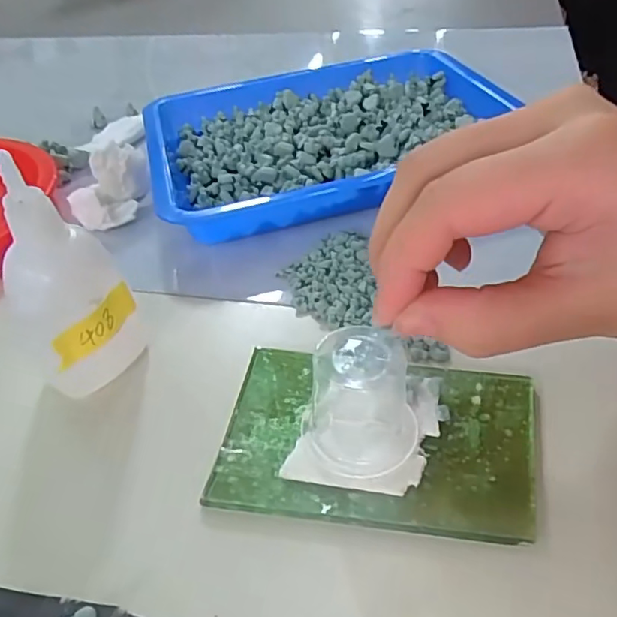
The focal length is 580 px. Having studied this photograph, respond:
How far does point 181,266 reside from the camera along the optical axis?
28.6 centimetres

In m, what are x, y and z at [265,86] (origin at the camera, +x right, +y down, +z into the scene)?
(-0.030, -0.154, 0.401)

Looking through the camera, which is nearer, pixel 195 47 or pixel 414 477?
pixel 414 477

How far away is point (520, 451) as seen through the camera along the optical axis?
18.7 cm

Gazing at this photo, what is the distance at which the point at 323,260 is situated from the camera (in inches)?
10.52

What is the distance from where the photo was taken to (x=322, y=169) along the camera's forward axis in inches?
12.43

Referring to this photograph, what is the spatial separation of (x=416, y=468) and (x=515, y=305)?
0.061 metres

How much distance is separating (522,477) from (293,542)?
7.4 centimetres

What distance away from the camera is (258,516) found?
0.599ft

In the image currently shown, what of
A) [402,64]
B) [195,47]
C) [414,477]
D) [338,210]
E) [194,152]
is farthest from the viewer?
[195,47]

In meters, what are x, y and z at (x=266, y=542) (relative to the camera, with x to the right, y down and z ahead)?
(-0.013, 0.072, 0.177)

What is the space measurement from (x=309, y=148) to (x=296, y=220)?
57mm

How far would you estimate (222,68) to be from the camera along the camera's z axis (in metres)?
0.620

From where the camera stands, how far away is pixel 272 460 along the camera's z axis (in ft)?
0.631

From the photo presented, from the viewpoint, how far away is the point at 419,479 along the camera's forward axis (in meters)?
0.181

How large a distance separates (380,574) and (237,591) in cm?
4.2

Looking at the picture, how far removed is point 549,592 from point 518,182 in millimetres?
111

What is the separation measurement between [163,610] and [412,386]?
106 mm

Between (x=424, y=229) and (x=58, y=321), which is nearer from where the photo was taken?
(x=424, y=229)

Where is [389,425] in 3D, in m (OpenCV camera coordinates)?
(0.027, 0.040, 0.196)

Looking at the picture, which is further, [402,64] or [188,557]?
[402,64]

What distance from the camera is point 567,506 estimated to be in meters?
0.174

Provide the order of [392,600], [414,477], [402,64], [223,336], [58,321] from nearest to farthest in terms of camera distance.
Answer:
1. [392,600]
2. [414,477]
3. [58,321]
4. [223,336]
5. [402,64]
